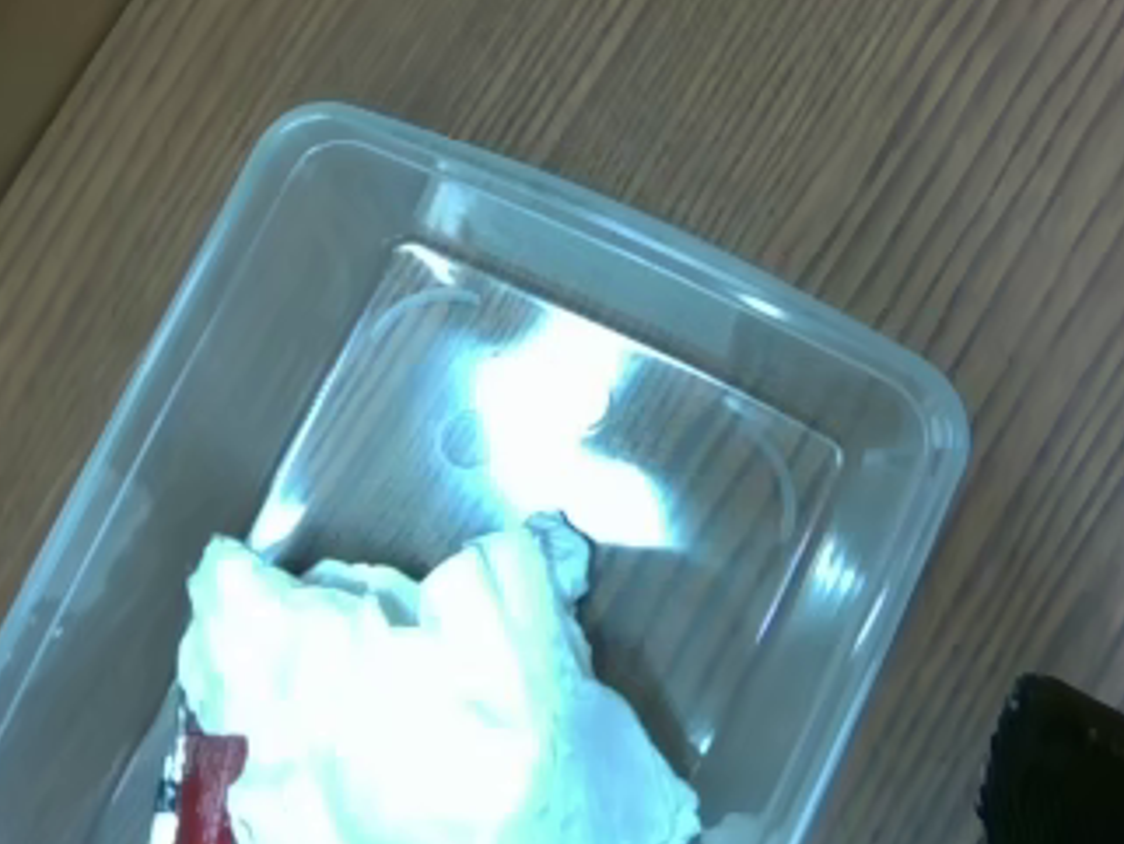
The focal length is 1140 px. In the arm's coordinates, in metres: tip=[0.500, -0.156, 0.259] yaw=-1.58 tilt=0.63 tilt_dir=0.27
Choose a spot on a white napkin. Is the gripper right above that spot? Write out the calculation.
White napkin: at (460, 796)
Where the gripper would land: (610, 580)
Gap right in the image ≈ -0.039 m
Gap up in the image ≈ -0.057 m
Image right, in the arm's axes = (cos(yaw), sin(yaw)) = (cos(-1.58), sin(-1.58)) = (-0.009, -1.000)
Image up, in the arm's axes = (-sin(yaw), cos(yaw)) = (1.000, -0.009)
Move = gap right × image right + gap up × image up = -0.039 × (-0.009, -1.000) + (-0.057) × (1.000, -0.009) = (-0.057, 0.040) m
Target = tip + move = (0.500, -0.156) + (-0.057, 0.040) = (0.443, -0.116) m
Distance to move = √((-0.057)² + 0.040²) = 0.070 m
Lined up (within 0.02 m)? 0.070 ≥ 0.02, so no
